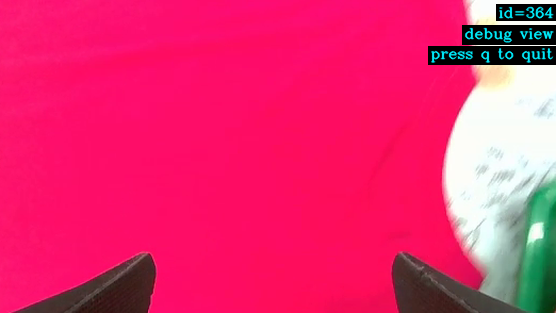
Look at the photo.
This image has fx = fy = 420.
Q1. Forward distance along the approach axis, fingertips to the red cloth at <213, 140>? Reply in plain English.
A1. The red cloth at <213, 140> lies ahead of the gripper tips, along the gripper axis, by 19.3 cm.

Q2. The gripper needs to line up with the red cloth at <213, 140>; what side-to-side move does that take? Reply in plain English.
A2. Measured left/right from the fingertips, the red cloth at <213, 140> sits 5.3 cm left.

